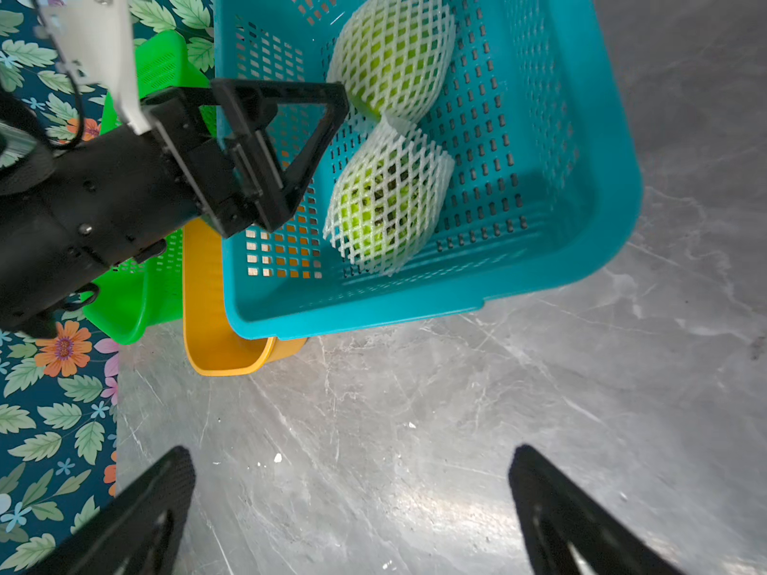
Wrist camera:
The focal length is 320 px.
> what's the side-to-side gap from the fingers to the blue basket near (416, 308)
Looks like 0.04 metres to the right.
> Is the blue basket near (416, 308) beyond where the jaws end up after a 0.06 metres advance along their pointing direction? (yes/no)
yes
